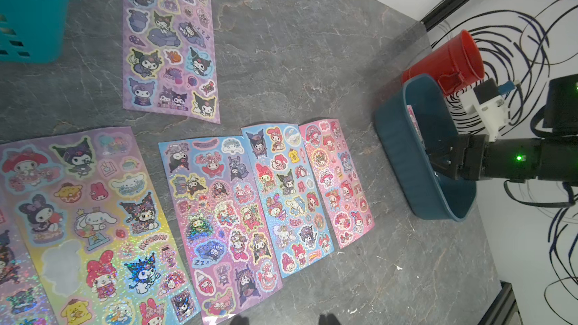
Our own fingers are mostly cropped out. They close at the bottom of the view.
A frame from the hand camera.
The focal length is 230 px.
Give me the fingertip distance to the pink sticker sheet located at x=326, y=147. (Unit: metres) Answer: The gap is 0.266 m.
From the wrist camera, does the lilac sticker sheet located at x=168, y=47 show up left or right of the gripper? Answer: Left.
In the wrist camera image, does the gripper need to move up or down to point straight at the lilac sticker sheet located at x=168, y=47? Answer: Should be up.
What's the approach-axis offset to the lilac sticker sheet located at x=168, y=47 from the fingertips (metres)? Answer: Estimated 0.214 m.
